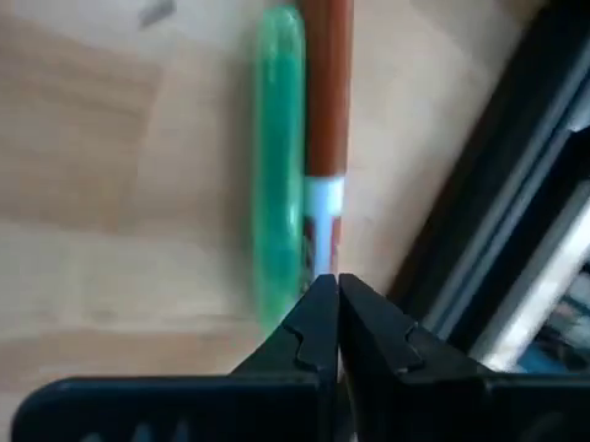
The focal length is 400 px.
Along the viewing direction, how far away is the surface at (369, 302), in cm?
approximately 8.5 centimetres
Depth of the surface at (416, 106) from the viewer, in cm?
approximately 12.3 centimetres
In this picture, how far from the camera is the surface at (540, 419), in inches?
approximately 1.4 inches
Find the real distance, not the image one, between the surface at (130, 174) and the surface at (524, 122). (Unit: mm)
approximately 128 millimetres
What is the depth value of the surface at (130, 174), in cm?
approximately 8.6 centimetres
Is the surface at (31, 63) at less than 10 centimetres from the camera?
yes
